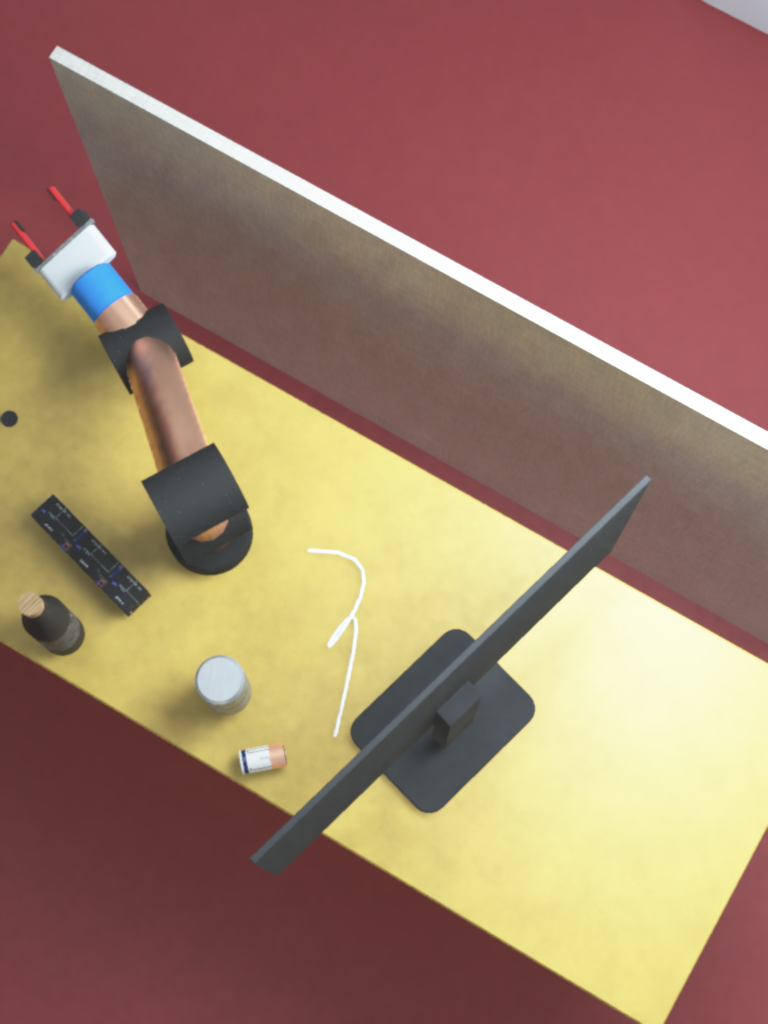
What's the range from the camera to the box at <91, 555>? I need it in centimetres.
241 centimetres.

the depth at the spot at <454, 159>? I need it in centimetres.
332 centimetres.

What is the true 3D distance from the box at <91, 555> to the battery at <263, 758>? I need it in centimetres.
37 centimetres.

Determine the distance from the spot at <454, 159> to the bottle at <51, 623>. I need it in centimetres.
146 centimetres.

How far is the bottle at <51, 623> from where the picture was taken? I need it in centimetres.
226 centimetres.

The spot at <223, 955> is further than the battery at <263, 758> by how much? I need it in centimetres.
62 centimetres.

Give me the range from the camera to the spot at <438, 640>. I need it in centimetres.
240 centimetres.

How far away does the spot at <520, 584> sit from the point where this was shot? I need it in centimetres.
243 centimetres.

